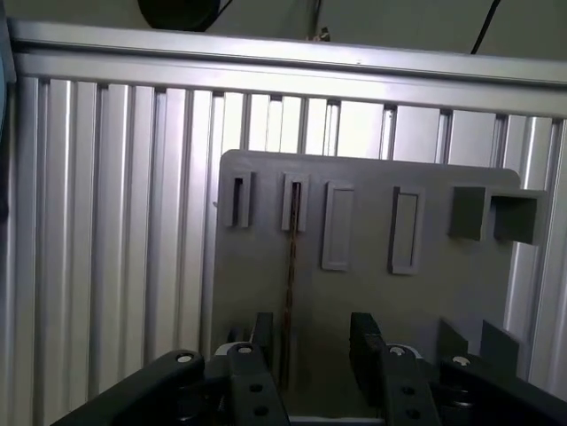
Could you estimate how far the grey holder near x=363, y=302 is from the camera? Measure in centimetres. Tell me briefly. The grey holder near x=363, y=302 is at a depth of 24.2 centimetres.
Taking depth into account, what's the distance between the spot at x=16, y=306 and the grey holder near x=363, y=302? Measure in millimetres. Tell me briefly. The straight-line distance between the spot at x=16, y=306 and the grey holder near x=363, y=302 is 247 millimetres.
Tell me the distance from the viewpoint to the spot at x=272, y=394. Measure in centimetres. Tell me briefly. The z-distance from the camera to the spot at x=272, y=394 is 8.5 centimetres.
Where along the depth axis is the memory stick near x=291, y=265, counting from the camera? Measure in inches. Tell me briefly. Relative to the camera, the memory stick near x=291, y=265 sits at a depth of 9.3 inches.
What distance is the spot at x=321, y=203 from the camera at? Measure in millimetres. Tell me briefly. The camera is separated from the spot at x=321, y=203 by 235 millimetres.
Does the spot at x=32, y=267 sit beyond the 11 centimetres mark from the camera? yes
